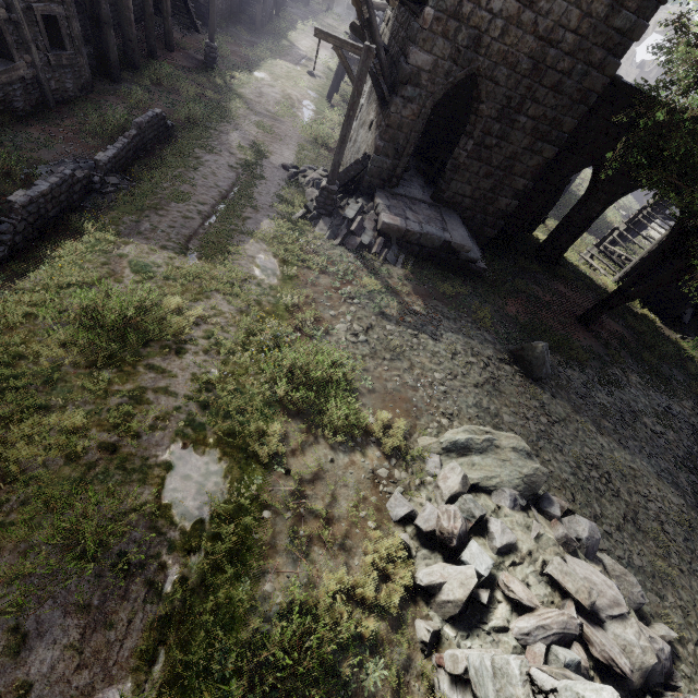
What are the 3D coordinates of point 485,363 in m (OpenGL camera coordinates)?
(3.66, -0.39, -9.33)

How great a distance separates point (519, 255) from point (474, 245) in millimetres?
4678

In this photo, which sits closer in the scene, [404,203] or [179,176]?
[179,176]

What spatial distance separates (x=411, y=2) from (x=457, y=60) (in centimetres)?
194

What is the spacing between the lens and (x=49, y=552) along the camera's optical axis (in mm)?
3783

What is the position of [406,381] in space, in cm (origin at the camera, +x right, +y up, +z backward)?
(128, -72, -783)

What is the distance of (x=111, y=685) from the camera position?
3.32m

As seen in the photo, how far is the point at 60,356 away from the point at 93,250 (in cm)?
304

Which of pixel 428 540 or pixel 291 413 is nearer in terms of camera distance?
pixel 428 540

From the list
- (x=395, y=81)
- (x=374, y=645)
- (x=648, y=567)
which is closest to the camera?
(x=374, y=645)

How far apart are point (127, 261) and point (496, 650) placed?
895cm

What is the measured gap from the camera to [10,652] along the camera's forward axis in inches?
129

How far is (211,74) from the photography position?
18.7 metres

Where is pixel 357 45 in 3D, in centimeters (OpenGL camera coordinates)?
(20, 748, -859)

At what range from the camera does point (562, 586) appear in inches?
195

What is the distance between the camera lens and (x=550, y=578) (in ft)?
16.6

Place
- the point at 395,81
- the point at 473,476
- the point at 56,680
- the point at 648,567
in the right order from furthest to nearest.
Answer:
1. the point at 395,81
2. the point at 648,567
3. the point at 473,476
4. the point at 56,680

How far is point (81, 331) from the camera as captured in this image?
19.3 feet

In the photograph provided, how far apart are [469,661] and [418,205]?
1270 cm

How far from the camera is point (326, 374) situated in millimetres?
6711

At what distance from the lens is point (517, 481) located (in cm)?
608

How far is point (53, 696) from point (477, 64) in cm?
1475

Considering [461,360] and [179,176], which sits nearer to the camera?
[461,360]
